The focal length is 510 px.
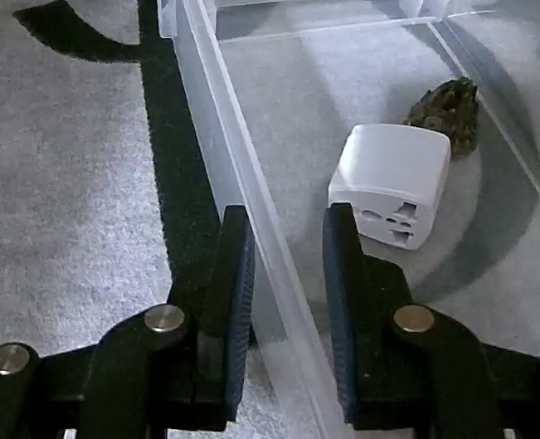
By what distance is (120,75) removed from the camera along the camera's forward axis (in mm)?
214

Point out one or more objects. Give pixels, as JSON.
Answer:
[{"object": "clear plastic divided bin", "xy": [200, 62]}]

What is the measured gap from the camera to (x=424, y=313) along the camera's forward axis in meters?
0.081

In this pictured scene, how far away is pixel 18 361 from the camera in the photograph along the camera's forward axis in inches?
2.82

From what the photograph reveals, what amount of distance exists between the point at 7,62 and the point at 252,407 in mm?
179

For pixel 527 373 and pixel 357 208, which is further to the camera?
pixel 357 208

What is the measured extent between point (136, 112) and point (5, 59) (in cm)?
7.2

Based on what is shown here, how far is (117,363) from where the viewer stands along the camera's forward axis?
2.89 inches

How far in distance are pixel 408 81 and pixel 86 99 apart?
15.0cm

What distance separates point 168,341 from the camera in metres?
0.079

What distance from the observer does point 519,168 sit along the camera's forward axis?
8.46 inches

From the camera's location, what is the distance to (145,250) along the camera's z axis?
0.583 feet

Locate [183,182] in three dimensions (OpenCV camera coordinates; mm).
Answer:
(-33, -14, 192)

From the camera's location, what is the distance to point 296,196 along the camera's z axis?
0.643ft

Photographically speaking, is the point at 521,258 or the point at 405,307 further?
the point at 521,258

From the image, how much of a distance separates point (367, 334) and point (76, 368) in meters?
0.047

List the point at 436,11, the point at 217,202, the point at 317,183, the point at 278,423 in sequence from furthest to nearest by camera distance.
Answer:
the point at 436,11
the point at 317,183
the point at 217,202
the point at 278,423

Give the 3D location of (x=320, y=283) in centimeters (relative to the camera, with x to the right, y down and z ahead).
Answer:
(1.8, 2.3, 18.0)
